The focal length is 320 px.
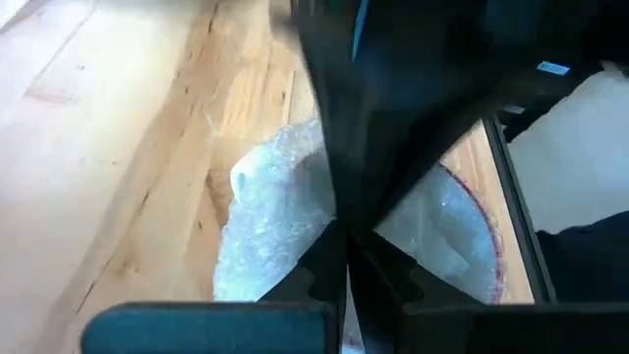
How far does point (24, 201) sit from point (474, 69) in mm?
238

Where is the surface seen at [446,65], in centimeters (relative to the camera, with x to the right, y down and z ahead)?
(3.5, -3.1, 8.6)

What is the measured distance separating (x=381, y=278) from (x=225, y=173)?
0.557 feet

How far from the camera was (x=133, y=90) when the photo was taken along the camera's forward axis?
233 millimetres

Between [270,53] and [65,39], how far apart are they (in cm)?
15.7

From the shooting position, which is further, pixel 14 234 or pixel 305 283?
pixel 14 234

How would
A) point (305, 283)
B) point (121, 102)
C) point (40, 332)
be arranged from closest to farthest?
point (305, 283) → point (40, 332) → point (121, 102)

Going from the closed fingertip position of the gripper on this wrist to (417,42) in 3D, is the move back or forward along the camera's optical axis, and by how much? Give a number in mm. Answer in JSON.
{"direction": "back", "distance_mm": 23}

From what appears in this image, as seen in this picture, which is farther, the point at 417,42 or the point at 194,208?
the point at 194,208

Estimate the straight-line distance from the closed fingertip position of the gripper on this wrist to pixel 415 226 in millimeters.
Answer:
33

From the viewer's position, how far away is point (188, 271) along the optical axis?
0.184 meters

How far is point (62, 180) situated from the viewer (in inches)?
7.58

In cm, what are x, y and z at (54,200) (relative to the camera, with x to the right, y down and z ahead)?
(-15.6, 1.2, 18.7)

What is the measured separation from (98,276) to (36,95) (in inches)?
5.44

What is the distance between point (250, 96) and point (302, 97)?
1.67 inches

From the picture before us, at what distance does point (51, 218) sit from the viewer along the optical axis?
0.182 m

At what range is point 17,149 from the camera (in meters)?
0.195

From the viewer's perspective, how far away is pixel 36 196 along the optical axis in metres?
0.186

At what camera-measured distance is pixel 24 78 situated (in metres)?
0.219

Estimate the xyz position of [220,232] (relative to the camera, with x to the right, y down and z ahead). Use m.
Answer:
(-0.060, 0.032, 0.198)

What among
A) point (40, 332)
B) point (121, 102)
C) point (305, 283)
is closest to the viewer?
point (305, 283)

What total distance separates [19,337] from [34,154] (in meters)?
0.106

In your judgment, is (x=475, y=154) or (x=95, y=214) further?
(x=475, y=154)

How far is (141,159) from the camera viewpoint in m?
0.210

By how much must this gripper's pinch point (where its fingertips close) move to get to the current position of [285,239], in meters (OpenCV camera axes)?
(-0.022, 0.003, 0.012)

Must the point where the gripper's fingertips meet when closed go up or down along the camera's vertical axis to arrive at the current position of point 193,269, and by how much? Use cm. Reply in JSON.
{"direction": "down", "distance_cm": 3.3}

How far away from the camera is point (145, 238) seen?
0.615ft
